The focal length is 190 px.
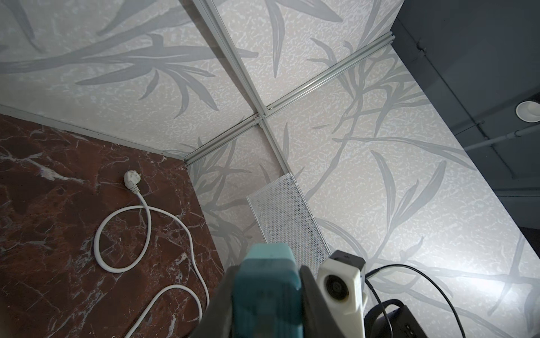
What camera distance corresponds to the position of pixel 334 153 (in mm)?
747

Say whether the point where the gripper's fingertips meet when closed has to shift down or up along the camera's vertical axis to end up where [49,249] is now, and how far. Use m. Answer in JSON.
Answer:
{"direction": "down", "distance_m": 0.069}

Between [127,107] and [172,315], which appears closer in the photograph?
[172,315]

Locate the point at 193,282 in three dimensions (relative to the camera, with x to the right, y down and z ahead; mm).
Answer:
(-214, 303, 535)

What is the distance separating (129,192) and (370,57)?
94.5 cm

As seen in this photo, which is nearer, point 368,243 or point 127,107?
point 127,107

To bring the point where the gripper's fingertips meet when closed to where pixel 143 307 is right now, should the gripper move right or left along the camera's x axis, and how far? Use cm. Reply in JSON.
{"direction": "left", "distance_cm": 25.6}

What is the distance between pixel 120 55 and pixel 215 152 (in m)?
0.50

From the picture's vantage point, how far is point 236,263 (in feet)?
2.53

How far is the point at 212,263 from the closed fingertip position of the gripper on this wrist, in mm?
644

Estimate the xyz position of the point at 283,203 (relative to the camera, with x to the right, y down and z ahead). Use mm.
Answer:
(57, 129, 739)

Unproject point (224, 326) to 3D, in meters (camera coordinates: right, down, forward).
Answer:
(-0.015, 0.050, 0.063)

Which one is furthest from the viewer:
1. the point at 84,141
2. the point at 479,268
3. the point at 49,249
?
the point at 479,268

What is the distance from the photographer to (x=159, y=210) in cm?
52.8

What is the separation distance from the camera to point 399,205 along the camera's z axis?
679mm

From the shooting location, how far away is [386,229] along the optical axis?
0.68 meters

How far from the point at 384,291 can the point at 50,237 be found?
88.2 centimetres

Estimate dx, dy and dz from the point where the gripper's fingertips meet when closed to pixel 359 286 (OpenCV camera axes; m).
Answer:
(0.076, 0.043, 0.064)

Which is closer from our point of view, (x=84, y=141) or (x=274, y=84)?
(x=84, y=141)

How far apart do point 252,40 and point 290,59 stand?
172mm

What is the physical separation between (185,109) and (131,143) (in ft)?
0.59

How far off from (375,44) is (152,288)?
3.367 ft

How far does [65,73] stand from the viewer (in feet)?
1.14

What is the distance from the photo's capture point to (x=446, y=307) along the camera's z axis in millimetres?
616

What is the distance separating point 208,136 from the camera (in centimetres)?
79.4

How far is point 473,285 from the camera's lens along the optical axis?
23.93 inches

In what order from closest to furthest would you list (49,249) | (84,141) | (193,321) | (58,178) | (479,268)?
(49,249)
(58,178)
(84,141)
(193,321)
(479,268)
